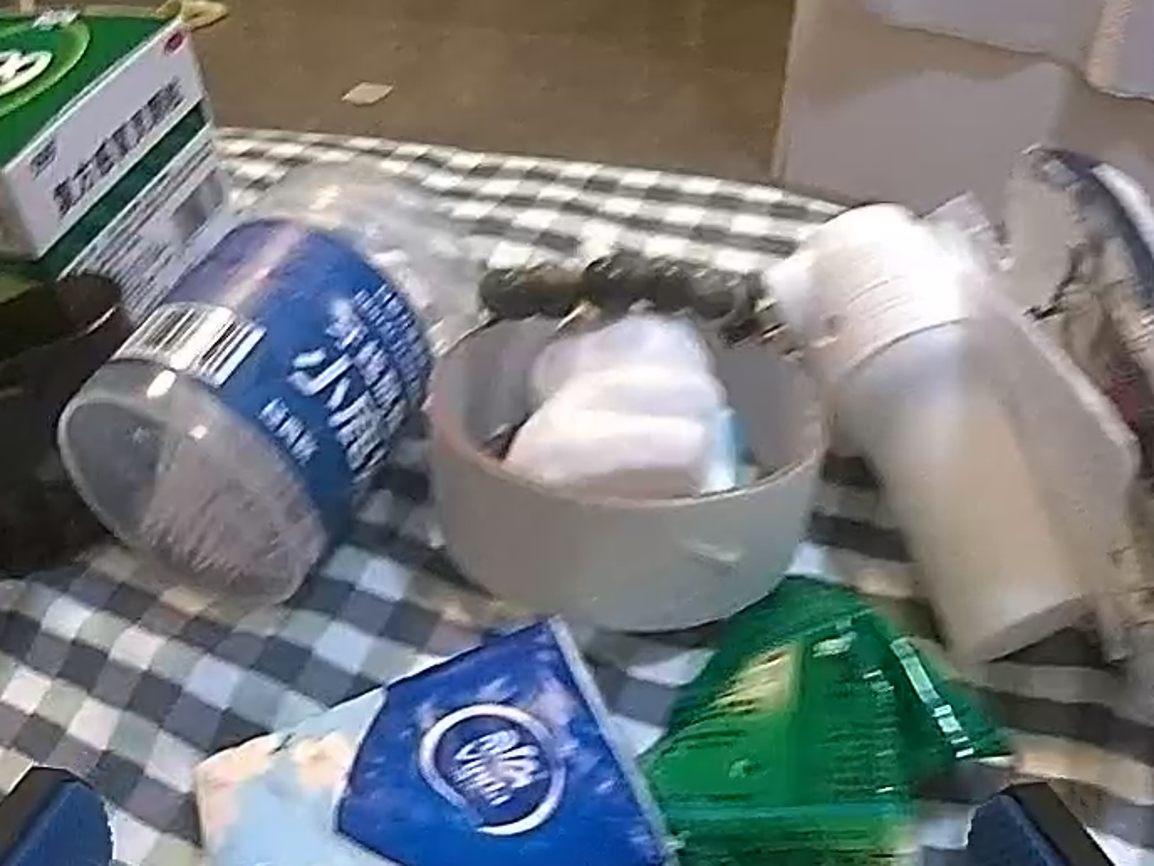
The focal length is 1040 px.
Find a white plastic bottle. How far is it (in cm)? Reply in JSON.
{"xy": [230, 442], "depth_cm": 18.4}
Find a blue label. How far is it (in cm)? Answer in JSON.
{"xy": [277, 321], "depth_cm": 19.5}
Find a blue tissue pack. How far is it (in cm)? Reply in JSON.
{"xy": [463, 821], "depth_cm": 15.4}
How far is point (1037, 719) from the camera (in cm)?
18.8
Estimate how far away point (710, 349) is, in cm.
20.9
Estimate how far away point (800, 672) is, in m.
0.17
